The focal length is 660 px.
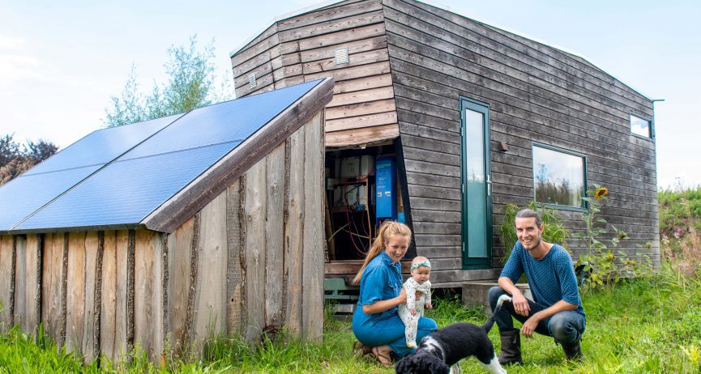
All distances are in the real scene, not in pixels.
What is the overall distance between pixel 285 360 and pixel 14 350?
5.74ft

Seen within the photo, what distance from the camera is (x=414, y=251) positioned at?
7.92 m

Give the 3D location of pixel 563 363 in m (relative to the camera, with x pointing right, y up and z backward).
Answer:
(1.48, -1.22, -4.59)

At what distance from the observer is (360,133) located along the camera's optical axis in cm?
795

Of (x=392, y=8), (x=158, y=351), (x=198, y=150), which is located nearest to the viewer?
(x=158, y=351)

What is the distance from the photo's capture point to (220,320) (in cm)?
441

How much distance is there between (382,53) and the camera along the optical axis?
770cm

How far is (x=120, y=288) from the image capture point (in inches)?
168

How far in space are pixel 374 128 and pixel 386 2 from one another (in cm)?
148

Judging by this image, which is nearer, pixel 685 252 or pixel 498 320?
pixel 498 320

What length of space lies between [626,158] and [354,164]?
5.90 metres

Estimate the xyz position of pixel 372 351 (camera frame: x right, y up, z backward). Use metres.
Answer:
(0.16, -1.18, -4.79)

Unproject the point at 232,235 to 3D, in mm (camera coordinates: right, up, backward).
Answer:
(-796, -326, -4542)

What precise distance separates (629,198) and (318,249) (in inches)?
345

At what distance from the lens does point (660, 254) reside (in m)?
12.9

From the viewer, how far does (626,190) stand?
39.5ft

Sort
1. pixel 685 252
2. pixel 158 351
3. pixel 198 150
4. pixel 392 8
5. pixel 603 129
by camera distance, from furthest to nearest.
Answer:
pixel 603 129 > pixel 392 8 > pixel 685 252 > pixel 198 150 > pixel 158 351

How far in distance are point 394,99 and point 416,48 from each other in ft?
2.70

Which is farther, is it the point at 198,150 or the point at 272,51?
the point at 272,51

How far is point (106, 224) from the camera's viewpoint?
416cm

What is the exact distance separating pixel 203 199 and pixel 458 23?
546cm

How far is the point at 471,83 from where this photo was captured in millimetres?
8814
